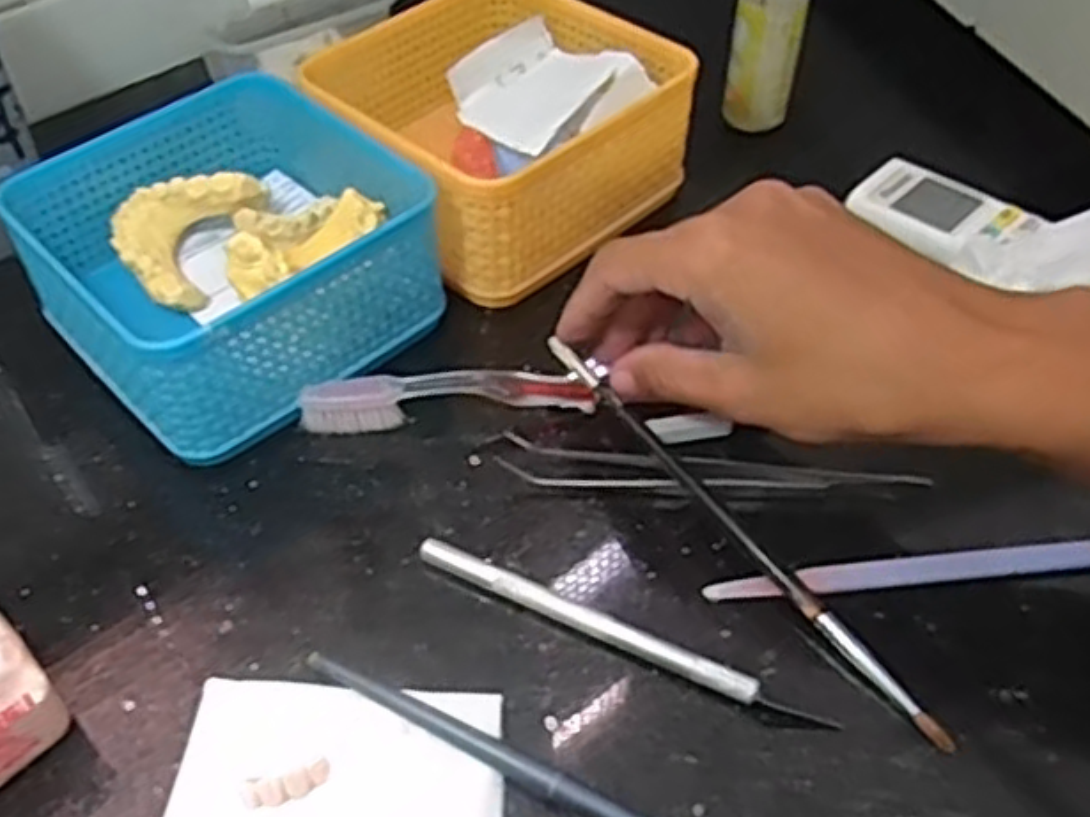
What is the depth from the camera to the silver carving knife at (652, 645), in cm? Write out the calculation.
Edges: (417, 548), (837, 730)
True span parallel to the image plane ~ 14.4 cm
Span in the image = sqrt((837 - 417)**2 + (730 - 548)**2) = 458 px
Focal length ~ 1060 px
Depth = focal length * true span / span in the image = 1060 * 14.4 / 458 = 33.3 cm
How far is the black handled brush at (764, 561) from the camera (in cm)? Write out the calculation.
Edges: (550, 339), (952, 754)
True span parallel to the image plane ~ 19.3 cm
Span in the image = sqrt((952 - 550)**2 + (754 - 339)**2) = 578 px
Depth = focal length * true span / span in the image = 1060 * 19.3 / 578 = 35.4 cm
